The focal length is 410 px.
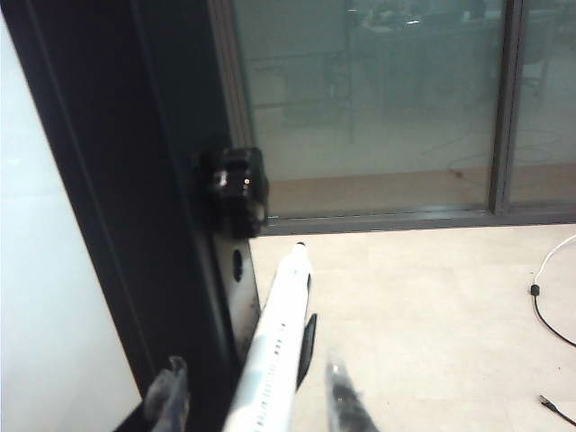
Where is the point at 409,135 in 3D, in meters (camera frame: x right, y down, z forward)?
(0.476, -0.326, 1.684)

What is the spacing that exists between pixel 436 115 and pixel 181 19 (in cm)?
169.9

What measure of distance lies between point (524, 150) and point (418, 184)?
16.88 inches

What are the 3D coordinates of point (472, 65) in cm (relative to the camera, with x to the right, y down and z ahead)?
(67.2, -55.9, 153.8)

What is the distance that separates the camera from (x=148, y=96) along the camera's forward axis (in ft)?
0.244

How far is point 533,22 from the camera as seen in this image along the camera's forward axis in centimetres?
145.4

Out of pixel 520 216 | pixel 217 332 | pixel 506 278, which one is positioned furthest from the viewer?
pixel 520 216

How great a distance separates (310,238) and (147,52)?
1.823 m

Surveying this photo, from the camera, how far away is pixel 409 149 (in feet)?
5.612

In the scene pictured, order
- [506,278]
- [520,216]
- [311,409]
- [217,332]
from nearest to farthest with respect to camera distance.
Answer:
[217,332]
[311,409]
[506,278]
[520,216]

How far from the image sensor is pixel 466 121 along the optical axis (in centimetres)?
163.6

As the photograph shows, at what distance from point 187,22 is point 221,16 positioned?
1592mm

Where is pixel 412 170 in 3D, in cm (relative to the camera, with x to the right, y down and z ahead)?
(51.0, -18.9, 175.2)

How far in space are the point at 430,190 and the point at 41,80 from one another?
1828 millimetres

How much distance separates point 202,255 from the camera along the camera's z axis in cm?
9.1

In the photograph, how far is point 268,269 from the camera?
1662mm

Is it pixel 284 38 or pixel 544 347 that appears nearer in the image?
pixel 544 347

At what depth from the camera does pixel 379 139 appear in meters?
1.700

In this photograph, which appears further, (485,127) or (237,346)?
(485,127)

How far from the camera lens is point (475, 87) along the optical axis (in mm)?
1574

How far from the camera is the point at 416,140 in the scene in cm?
169.2

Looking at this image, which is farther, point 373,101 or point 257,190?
point 373,101

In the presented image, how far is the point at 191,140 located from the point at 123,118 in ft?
0.049
